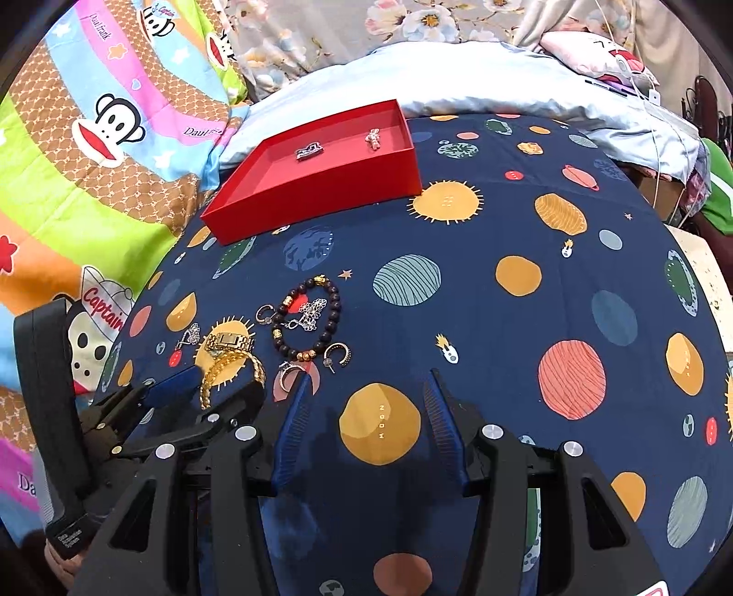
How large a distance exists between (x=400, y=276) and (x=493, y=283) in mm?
67

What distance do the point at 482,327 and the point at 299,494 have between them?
14.7cm

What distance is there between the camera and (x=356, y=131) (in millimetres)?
400

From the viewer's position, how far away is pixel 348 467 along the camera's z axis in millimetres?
138

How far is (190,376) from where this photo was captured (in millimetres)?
191

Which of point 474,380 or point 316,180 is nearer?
point 474,380

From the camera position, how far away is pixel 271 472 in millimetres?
65

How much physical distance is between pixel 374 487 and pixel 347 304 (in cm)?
12.4

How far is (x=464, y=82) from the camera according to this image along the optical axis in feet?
1.358

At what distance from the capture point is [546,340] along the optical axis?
14.5 cm

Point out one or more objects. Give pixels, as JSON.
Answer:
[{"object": "bangle", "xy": [234, 372]}, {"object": "ring", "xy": [289, 367]}]

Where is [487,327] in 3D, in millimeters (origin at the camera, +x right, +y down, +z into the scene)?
(73, 11, 163)

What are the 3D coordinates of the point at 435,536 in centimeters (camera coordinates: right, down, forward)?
(3.3, 11.3, 10.4)

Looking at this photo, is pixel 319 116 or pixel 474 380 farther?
pixel 319 116

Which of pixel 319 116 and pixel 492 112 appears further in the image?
pixel 319 116

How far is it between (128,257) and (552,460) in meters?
0.510

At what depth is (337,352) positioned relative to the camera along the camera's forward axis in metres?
0.182

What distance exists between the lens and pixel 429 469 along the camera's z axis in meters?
0.126
